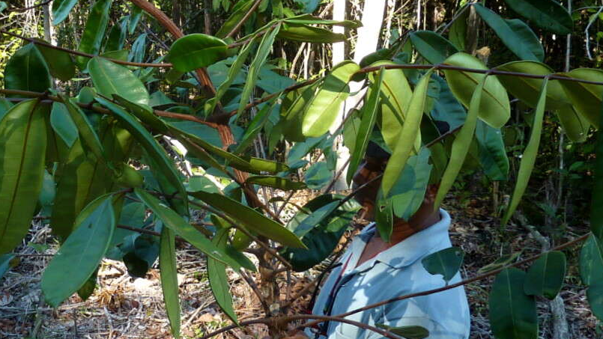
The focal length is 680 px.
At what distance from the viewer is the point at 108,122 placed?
22.8 inches

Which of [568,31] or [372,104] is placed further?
[568,31]

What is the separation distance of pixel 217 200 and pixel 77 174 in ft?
0.47

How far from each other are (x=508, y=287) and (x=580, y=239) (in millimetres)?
99

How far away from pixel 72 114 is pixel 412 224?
94cm

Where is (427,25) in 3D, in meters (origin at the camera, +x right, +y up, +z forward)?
(0.91, 1.07, 5.20)

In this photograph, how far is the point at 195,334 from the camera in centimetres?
307

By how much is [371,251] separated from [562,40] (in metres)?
3.56

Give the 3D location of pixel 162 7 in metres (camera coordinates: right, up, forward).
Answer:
(-1.08, 1.27, 5.14)

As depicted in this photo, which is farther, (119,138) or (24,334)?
(24,334)

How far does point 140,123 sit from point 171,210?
0.25 ft

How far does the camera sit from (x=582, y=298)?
141 inches

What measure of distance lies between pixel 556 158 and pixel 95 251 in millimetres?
4138

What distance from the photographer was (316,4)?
0.82m

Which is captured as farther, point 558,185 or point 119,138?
point 558,185

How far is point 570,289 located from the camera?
3.64 m

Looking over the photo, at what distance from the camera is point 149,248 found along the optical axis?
93cm

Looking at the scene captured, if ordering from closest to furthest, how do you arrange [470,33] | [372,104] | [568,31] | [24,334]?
[372,104] → [568,31] → [470,33] → [24,334]

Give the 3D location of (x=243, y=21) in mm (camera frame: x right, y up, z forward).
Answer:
(-73, 184, 831)

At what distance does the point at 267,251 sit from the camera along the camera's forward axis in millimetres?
830

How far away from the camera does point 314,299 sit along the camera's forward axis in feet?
3.30

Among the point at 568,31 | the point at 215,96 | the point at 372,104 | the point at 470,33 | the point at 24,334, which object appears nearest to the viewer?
the point at 372,104

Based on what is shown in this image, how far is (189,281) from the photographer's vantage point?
3469 millimetres
